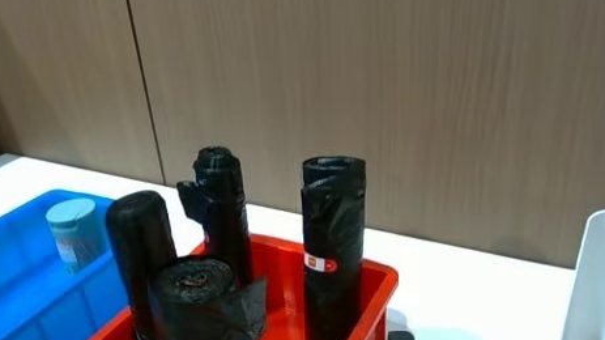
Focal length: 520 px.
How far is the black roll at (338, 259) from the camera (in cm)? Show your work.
Physical size ≈ 4.1 cm
Endpoints: (306, 259), (361, 259)
Size in the image = 361 - 306 = 55 px
Distance = focal length × physical size / size in the image = 520 × 4.1 / 55 = 38.8 cm
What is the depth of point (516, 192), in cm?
49.5
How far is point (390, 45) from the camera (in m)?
0.494
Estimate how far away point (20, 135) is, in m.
0.868
